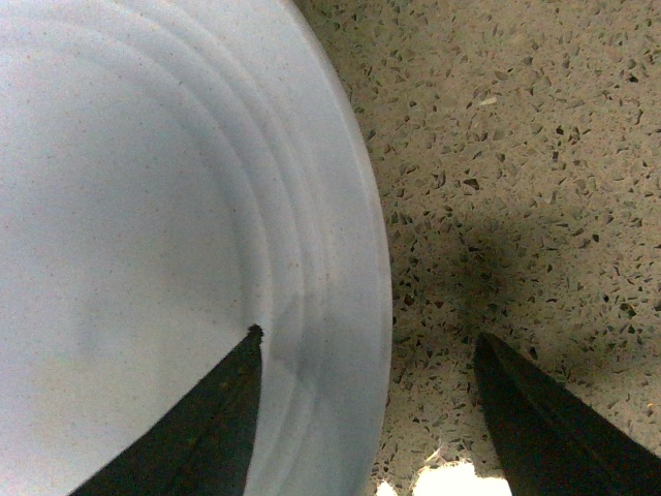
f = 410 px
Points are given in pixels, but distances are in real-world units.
what is distance between the point at column 459, row 364 and the point at column 561, row 389 3.3 centimeters.
what is distance between the point at column 194, row 254 and the point at column 225, row 82 4.6 centimeters.
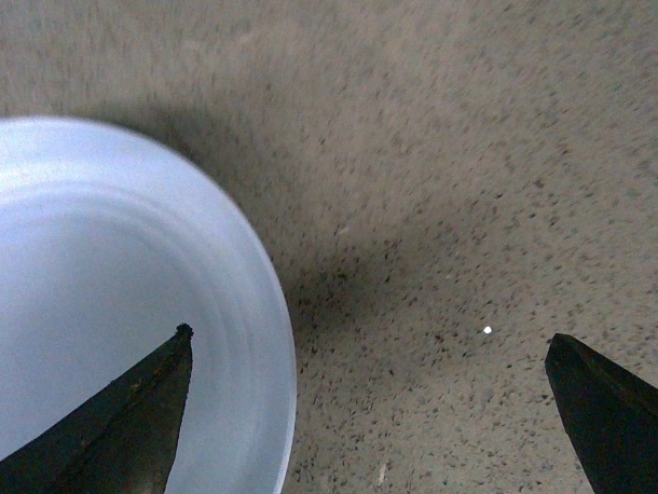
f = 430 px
what is distance between the point at column 255, row 444 and the point at column 437, row 138 16.3 centimeters.
what is distance between the point at column 604, row 399 and the point at column 611, row 304 13.3 centimeters.
